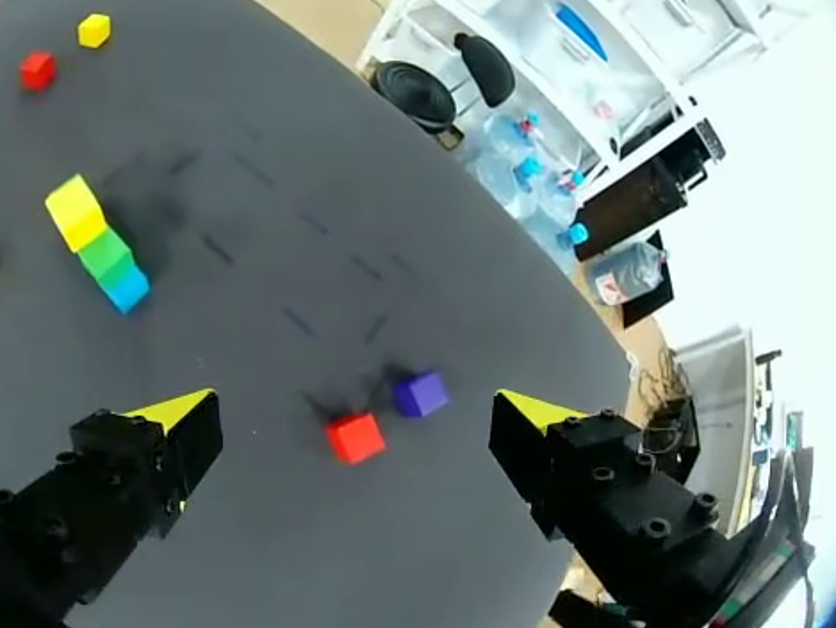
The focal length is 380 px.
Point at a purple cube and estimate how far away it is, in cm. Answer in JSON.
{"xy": [419, 396], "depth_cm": 29.1}
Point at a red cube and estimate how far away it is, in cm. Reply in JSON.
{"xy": [355, 437], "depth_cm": 25.6}
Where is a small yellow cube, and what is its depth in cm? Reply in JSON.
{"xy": [95, 31], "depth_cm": 29.0}
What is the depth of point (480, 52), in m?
1.063
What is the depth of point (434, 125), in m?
1.134
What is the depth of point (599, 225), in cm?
159.4
